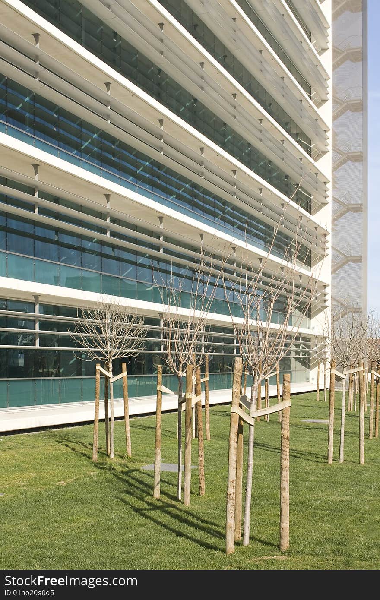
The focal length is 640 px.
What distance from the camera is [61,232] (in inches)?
969

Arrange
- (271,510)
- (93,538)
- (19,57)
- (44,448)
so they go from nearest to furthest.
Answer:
(93,538)
(271,510)
(44,448)
(19,57)

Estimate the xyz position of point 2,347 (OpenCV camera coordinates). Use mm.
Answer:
(-6205, 1578, 21047)

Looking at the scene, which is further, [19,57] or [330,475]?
[19,57]

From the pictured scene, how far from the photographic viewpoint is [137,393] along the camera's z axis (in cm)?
2769

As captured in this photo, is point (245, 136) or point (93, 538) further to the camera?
point (245, 136)

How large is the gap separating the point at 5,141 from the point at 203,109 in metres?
18.0

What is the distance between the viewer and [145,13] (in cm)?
2844

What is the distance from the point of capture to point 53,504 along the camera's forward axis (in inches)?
402

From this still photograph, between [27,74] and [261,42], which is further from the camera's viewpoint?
[261,42]

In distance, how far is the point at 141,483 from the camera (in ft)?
38.3

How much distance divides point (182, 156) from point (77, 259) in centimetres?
939

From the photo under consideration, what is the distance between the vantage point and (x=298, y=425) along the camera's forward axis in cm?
2252

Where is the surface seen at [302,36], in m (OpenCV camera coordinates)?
(8.54, -19.98, 48.16)

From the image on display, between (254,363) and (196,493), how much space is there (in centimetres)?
329

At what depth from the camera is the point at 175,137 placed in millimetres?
32719

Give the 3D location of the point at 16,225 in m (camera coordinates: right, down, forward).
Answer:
(-6.09, -2.62, 22.30)

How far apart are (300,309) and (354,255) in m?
9.47

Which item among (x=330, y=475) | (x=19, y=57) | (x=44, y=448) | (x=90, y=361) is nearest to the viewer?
(x=330, y=475)

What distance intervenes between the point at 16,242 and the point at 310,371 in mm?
36296

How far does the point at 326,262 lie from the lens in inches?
2217

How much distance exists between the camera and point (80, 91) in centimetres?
2392

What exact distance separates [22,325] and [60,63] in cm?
948
